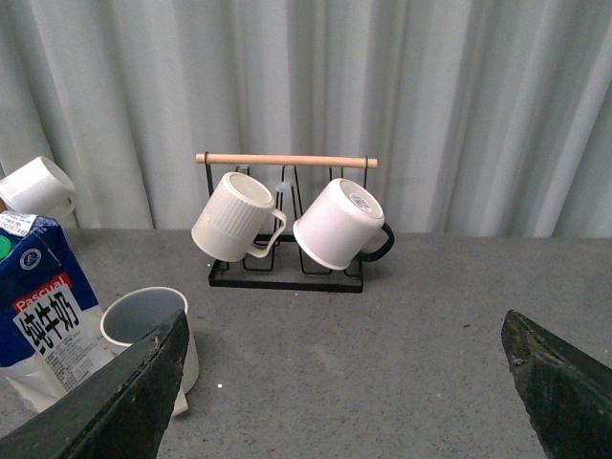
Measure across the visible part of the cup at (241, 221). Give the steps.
True span ≈ 11.6 cm
Edges: (218, 259), (263, 186)
Span in pixels = sqrt((263 - 218)^2 + (259 - 186)^2) = 86 px
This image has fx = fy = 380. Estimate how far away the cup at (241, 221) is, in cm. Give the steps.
Distance from the camera = focal length * true span / span in pixels = 380 * 11.6 / 86 = 51.3 cm
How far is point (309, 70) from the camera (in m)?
0.599
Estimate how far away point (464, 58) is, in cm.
55.7
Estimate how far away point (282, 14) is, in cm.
52.9
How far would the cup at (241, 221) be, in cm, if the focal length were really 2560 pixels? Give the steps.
Distance from the camera = focal length * true span / span in pixels = 2560 * 11.6 / 86 = 345.3 cm
